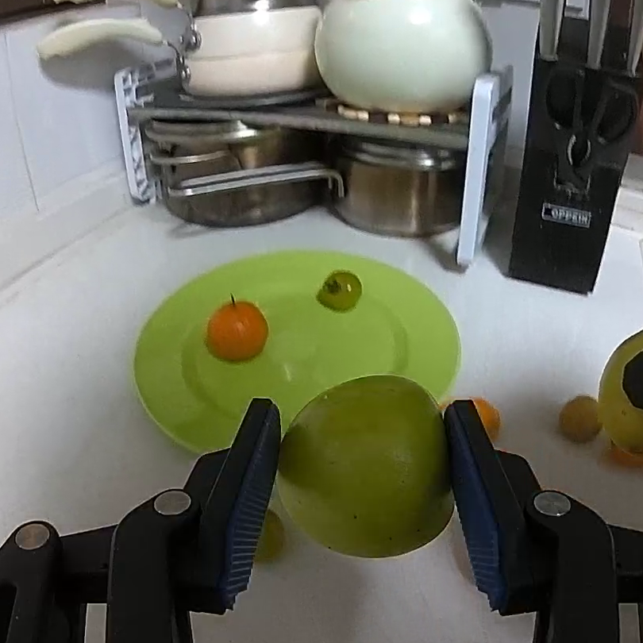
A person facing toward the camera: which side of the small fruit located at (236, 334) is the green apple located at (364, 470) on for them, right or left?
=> Left.
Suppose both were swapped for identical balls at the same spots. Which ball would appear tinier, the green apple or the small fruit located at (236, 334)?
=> The small fruit.
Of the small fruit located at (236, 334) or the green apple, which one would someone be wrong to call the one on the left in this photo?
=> The green apple.
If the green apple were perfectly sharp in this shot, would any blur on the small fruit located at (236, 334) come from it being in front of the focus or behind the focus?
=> Behind the focus.
